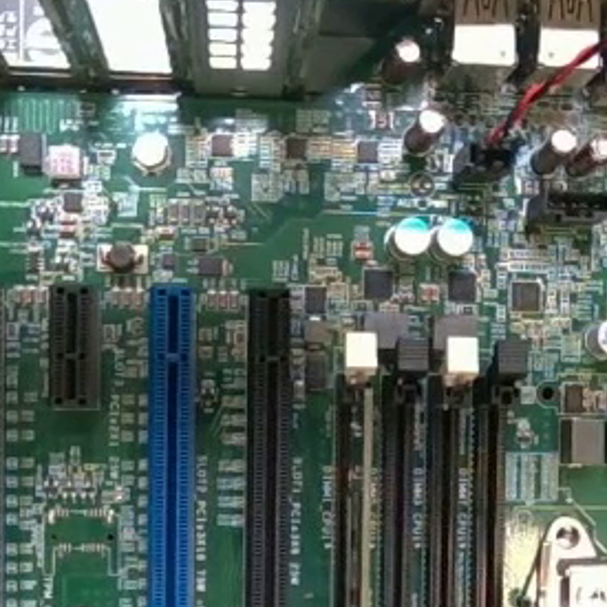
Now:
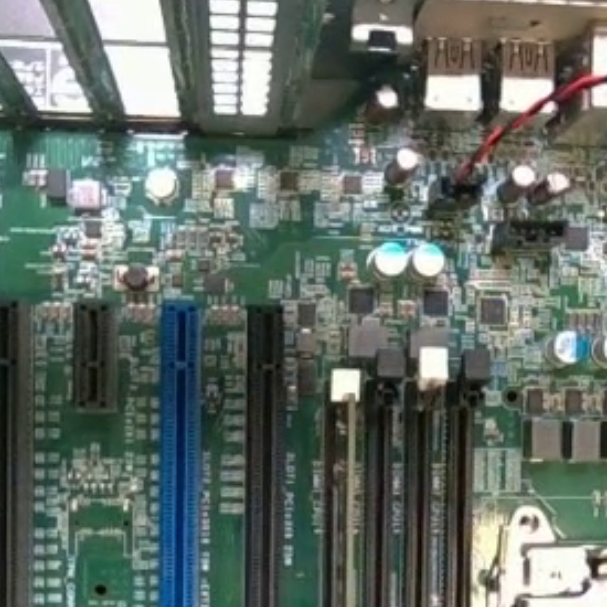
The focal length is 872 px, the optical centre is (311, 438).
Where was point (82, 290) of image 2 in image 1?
[60, 272]
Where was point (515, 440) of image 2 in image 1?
[551, 442]
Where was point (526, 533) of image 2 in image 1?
[564, 548]
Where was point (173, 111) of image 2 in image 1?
[163, 67]
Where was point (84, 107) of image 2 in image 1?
[63, 62]
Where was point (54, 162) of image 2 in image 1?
[27, 125]
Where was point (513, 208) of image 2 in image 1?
[549, 180]
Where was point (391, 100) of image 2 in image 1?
[413, 54]
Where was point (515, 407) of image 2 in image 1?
[551, 405]
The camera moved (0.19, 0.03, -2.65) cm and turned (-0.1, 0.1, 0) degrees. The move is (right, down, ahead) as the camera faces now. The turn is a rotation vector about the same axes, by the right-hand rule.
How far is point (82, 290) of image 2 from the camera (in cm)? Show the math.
Same point in image 1: (60, 272)
Lens distortion: small
Corrected for the turn = (60, 272) rotated by (0.1, -0.1, 0) degrees = (58, 270)
Parallax in x = 58 − 82 = -24 px
Pixels from centre = 58 − 311 = -253 px
Depth = (focal length × move right − pixels from centre × move ahead) ÷ parallax = (872 × 0.19 − (-253) × (-2.65)) ÷ (-24) = (165.68 − 670.45) ÷ (-24) = -504.77 ÷ (-24) = 21.0 cm
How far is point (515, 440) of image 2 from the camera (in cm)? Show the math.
Same point in image 1: (551, 442)
Lens distortion: small
Corrected for the turn = (551, 442) rotated by (0.1, -0.1, 0) degrees = (549, 440)
Parallax in x = 549 − 515 = 34 px
Pixels from centre = 549 − 311 = 238 px
Depth = (focal length × move right − pixels from centre × move ahead) ÷ parallax = (872 × 0.19 − 238 × (-2.65)) ÷ 34 = (165.68 − (-630.7)) ÷ 34 = 796.38 ÷ 34 = 23.4 cm
